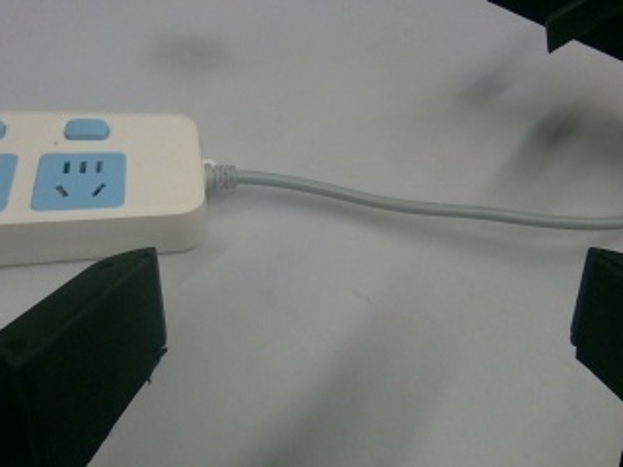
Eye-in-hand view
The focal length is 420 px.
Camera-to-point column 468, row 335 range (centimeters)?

Around 20.1 cm.

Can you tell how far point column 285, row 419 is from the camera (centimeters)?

Around 16.3 cm.

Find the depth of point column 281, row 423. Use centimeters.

Around 16.1 cm.

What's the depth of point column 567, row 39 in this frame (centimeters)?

Around 28.8 cm.

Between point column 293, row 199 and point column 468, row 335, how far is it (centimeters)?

Around 11.6 cm.

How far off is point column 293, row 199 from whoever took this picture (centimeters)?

Around 23.9 cm.

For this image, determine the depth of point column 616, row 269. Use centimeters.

Around 7.3 cm.

